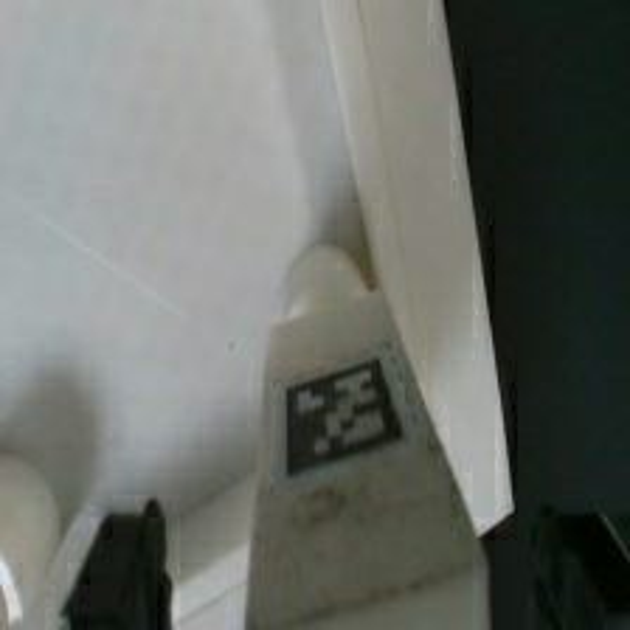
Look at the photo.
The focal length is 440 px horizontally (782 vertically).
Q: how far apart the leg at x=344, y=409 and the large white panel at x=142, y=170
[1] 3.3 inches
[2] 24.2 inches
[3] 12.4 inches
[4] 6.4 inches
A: 1
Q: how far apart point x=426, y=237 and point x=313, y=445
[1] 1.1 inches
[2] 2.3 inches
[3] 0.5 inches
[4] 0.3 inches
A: 2
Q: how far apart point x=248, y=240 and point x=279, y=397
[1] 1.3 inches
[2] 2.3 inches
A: 2
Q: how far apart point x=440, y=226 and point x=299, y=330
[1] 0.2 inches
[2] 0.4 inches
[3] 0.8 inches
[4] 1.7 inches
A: 4
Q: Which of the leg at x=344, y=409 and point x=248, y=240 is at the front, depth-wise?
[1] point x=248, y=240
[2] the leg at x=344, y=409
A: 2
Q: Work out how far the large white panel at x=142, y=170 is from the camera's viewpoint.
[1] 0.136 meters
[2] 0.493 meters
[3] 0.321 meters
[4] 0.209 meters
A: 1
